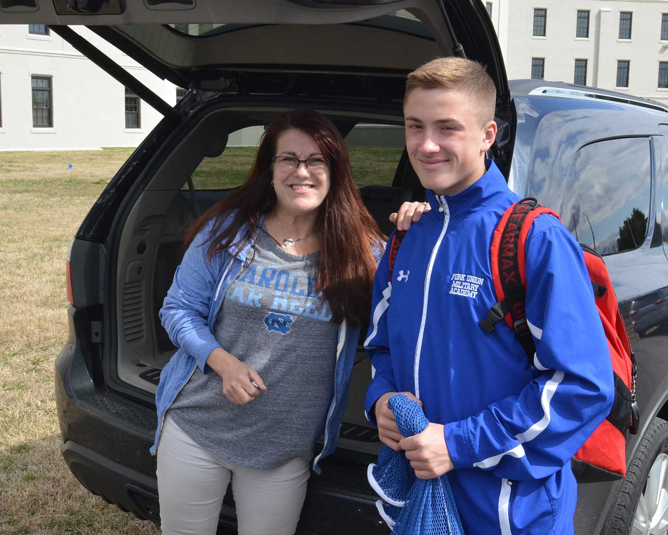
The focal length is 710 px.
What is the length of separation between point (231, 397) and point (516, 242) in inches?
37.1

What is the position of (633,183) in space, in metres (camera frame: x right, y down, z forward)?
(1.20, -0.34, 2.85)

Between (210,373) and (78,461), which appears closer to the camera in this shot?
(210,373)

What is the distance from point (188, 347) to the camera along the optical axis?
6.87 ft

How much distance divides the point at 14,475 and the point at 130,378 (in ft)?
4.10

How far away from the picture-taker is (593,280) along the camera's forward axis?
1.70 metres

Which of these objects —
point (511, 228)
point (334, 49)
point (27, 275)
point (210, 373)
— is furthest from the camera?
point (27, 275)

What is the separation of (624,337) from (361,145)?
5.42 feet

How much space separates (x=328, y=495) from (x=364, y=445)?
0.79 ft

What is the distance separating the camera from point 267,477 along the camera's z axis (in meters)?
2.12

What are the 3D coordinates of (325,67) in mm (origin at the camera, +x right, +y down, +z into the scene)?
(-33, -747, 2660)

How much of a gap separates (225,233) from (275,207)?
0.68ft

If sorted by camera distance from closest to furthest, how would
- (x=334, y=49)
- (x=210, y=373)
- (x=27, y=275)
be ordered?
(x=210, y=373) < (x=334, y=49) < (x=27, y=275)

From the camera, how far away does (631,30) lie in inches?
2040

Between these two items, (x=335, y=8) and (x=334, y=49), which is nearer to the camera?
(x=335, y=8)

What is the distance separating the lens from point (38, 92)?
31.4m

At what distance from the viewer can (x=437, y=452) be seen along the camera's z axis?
4.99 ft

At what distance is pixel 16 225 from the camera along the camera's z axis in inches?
413

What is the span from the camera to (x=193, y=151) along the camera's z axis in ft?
9.97

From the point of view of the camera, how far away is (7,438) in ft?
12.9

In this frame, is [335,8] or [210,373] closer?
[335,8]

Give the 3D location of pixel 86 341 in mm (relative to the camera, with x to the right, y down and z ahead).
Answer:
(-988, 294, 2834)

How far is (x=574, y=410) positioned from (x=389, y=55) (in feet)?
4.91
